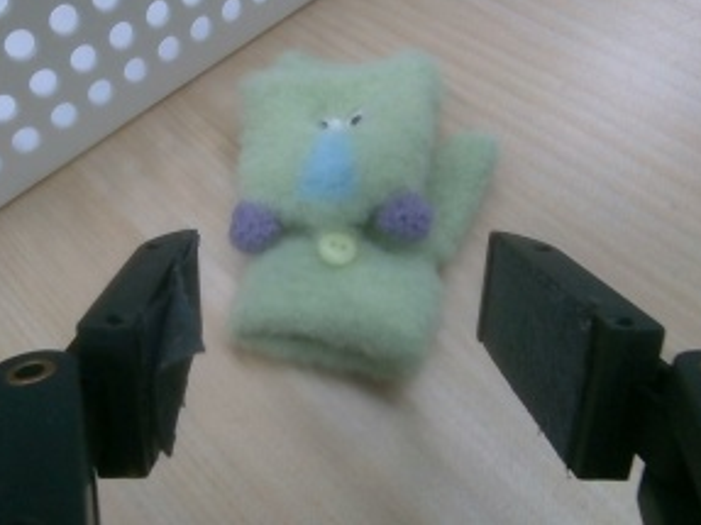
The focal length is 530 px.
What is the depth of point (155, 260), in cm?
8.8
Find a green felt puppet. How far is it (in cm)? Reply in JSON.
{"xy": [350, 225], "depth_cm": 15.5}
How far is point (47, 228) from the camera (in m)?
0.187
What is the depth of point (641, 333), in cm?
6.8
